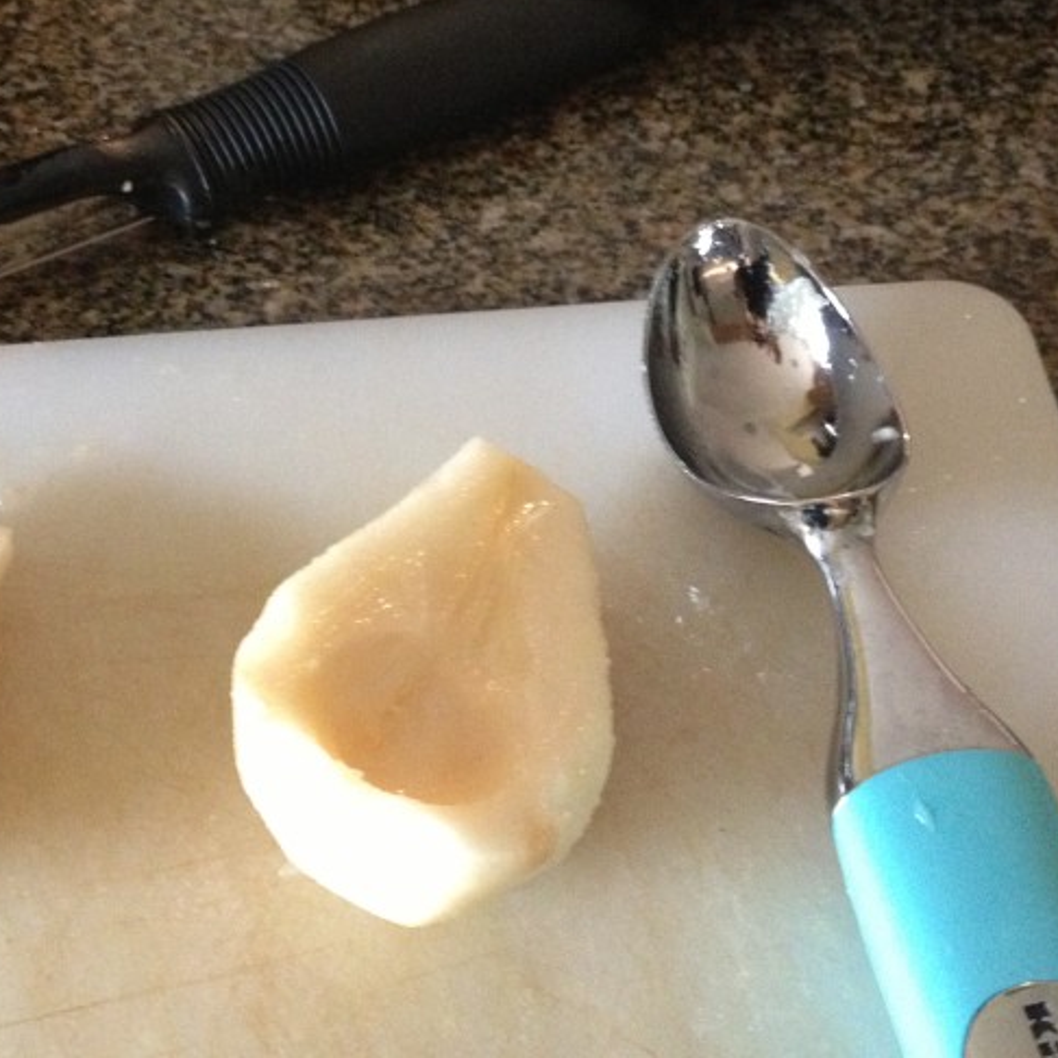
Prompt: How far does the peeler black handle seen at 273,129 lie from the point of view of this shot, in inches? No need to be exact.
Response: 21

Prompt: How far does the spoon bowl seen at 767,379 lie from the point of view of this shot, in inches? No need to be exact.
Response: 19

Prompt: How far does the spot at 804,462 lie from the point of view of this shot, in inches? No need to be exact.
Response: 19

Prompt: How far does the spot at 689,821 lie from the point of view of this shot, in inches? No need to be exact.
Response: 18

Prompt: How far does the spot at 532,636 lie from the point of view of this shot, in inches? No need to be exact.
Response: 18

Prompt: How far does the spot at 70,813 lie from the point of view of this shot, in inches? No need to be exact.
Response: 18

